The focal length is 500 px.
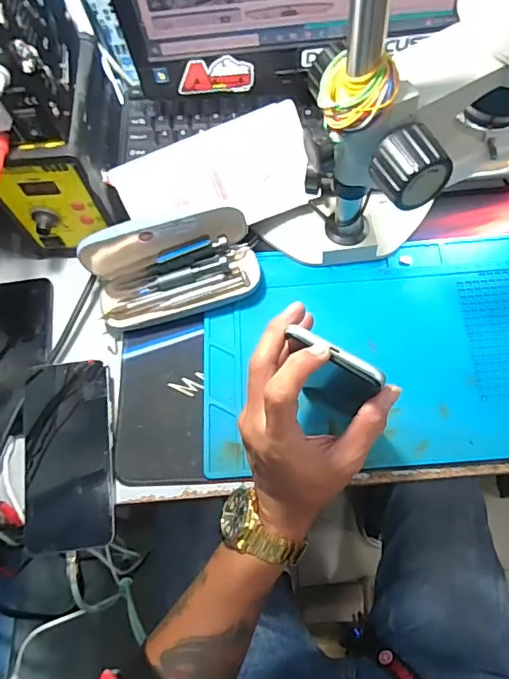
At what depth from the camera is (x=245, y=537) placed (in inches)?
14.09

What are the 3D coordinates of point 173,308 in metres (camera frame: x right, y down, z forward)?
(-0.079, -0.029, 0.511)

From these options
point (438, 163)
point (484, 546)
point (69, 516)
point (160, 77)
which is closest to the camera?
point (438, 163)

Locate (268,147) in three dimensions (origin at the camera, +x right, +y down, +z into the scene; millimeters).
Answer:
(16, -181, 482)

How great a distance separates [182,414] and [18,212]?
246 mm

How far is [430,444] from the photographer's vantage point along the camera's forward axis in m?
0.431

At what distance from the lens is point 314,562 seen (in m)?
1.046

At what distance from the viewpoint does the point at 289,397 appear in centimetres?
29.9

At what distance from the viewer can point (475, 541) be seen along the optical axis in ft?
1.756

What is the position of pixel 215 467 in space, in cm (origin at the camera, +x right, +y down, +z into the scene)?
(-3.3, 11.7, 44.3)

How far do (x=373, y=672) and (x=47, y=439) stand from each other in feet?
1.353

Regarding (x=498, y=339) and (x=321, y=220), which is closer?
(x=498, y=339)

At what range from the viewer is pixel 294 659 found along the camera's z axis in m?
0.531

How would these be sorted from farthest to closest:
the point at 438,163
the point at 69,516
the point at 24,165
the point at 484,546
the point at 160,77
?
1. the point at 69,516
2. the point at 484,546
3. the point at 160,77
4. the point at 24,165
5. the point at 438,163

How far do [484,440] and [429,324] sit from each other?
0.122 metres

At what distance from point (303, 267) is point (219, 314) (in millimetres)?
101

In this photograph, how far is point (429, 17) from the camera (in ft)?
1.445

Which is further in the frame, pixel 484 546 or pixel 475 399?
pixel 484 546

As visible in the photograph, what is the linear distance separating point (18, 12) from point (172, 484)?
0.380m

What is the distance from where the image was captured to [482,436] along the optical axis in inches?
16.81

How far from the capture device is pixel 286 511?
14.04 inches

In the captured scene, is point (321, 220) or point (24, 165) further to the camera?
point (321, 220)

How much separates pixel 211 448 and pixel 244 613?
141mm
